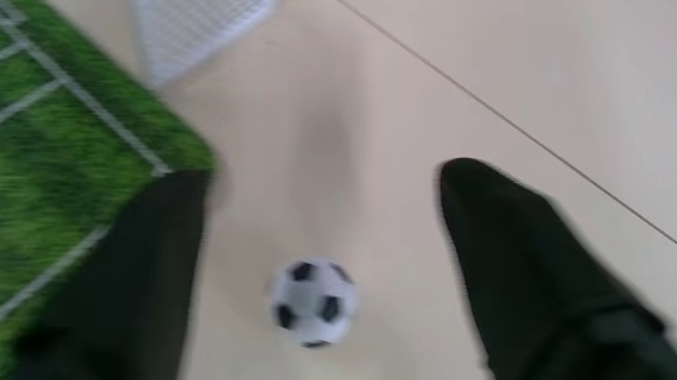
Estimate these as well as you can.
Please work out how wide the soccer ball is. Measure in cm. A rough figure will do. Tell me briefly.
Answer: About 2 cm.
